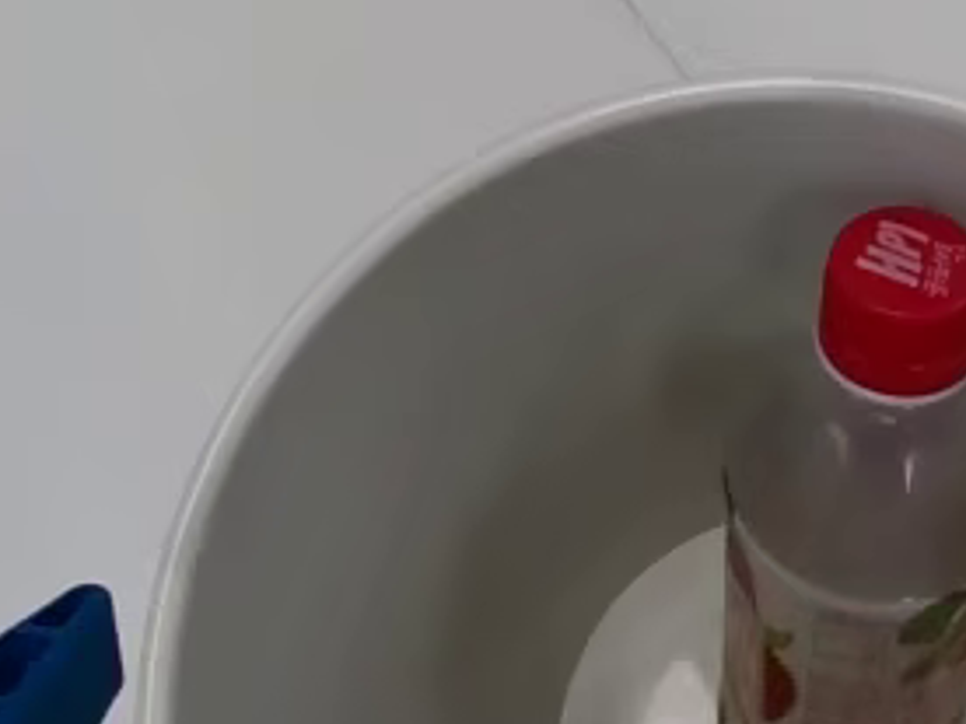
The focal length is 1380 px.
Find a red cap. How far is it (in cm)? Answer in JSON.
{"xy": [904, 302], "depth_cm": 22.6}
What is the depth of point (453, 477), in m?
0.318
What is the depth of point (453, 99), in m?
0.537
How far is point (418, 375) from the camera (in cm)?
28.7
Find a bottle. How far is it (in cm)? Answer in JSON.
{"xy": [873, 529], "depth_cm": 25.4}
